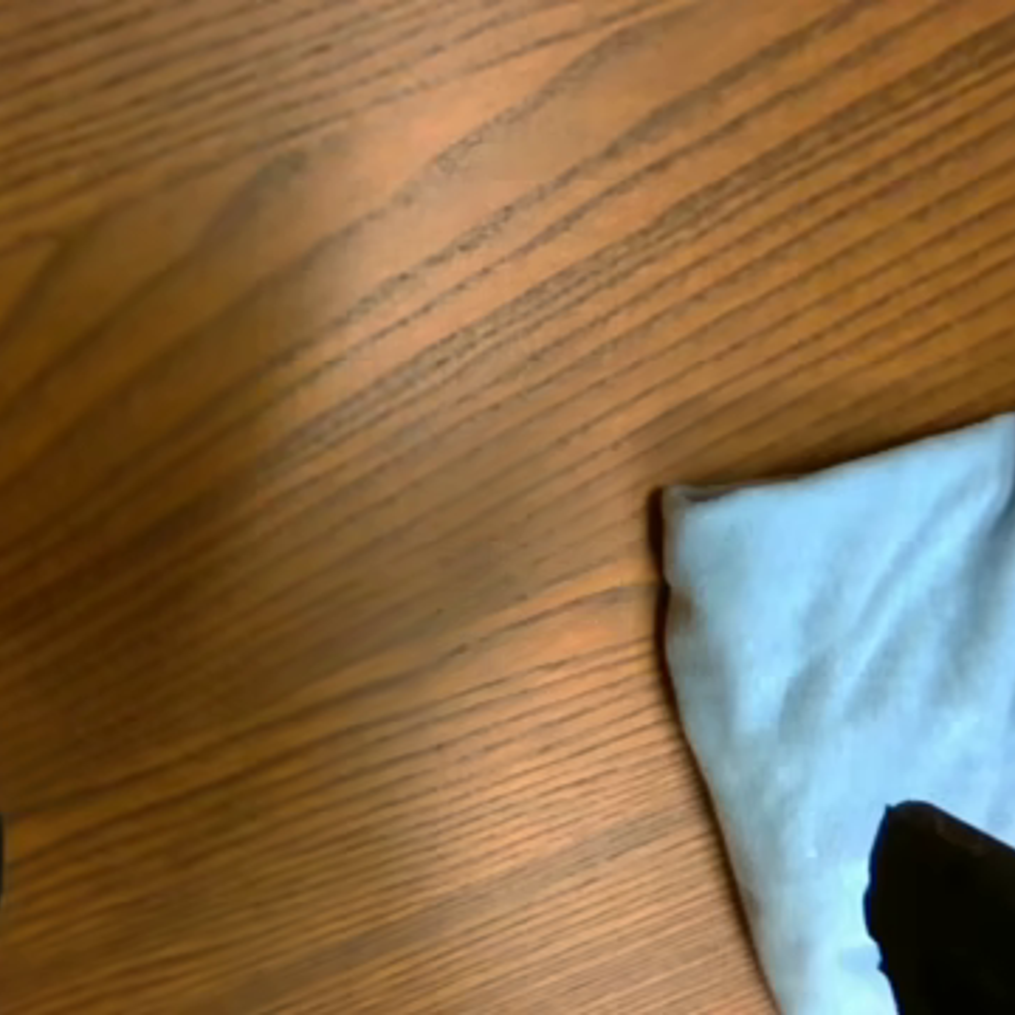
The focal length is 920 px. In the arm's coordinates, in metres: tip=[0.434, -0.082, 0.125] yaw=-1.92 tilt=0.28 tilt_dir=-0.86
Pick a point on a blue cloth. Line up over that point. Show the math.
Blue cloth: at (1005, 621)
Spot straight below the gripper: (358, 535)
Gap right in the picture ≈ 0.173 m
Gap up in the picture ≈ -0.026 m
Picture right, in the arm's axes = (cos(yaw), sin(yaw)) = (cos(-1.92), sin(-1.92)) = (-0.342, -0.940)
Picture up, in the arm's axes = (-sin(yaw), cos(yaw)) = (0.940, -0.342)
Move = gap right × picture right + gap up × picture up = 0.173 × (-0.342, -0.940) + (-0.026) × (0.940, -0.342) = (-0.084, -0.154) m
New position = tip + move = (0.434, -0.082) + (-0.084, -0.154) = (0.350, -0.236) m
Length of the move = √((-0.084)² + (-0.154)²) = 0.175 m
Lined up before moving (within 0.02 m)? 0.175 ≥ 0.02, so no
